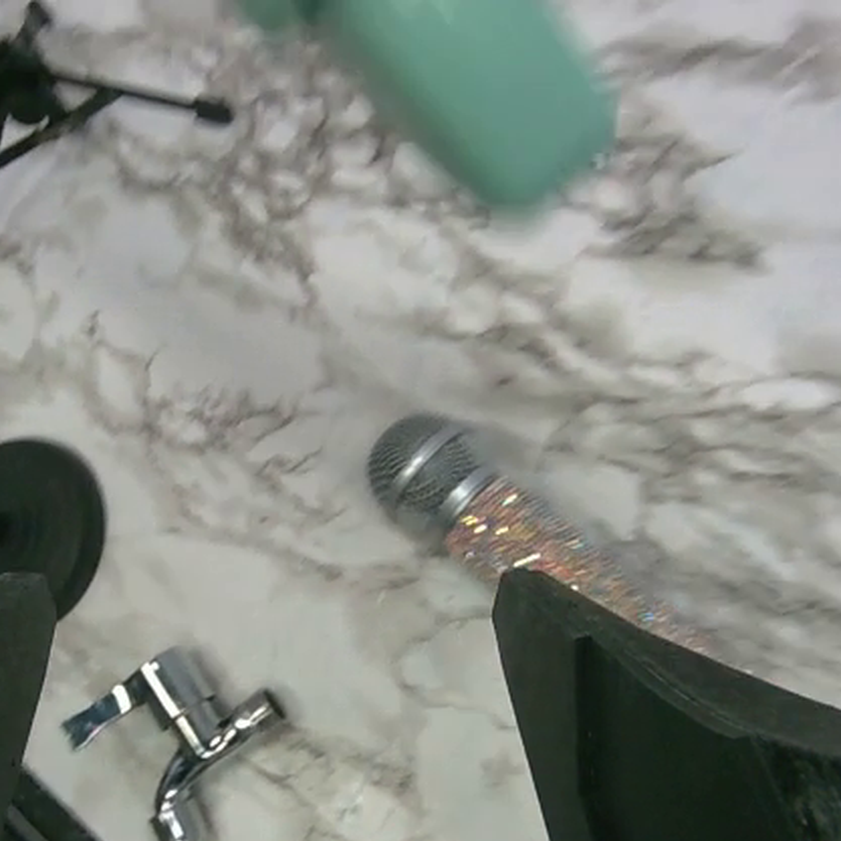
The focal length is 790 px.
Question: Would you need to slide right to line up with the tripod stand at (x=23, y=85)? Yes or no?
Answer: No

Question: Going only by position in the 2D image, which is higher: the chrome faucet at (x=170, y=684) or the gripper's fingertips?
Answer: In the 2D image, the gripper's fingertips appear higher than the chrome faucet at (x=170, y=684).

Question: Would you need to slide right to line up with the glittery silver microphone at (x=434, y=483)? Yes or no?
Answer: Yes

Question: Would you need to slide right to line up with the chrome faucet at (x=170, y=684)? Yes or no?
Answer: No

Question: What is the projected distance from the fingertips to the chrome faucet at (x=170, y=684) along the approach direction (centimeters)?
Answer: About 8.3 centimeters along the axis.

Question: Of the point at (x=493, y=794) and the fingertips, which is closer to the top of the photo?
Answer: The fingertips are closer to the top edge than the point at (x=493, y=794).

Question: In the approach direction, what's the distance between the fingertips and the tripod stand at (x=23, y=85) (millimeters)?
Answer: Roughly 390 millimeters.

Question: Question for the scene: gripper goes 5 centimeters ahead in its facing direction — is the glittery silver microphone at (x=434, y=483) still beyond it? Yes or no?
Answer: Yes

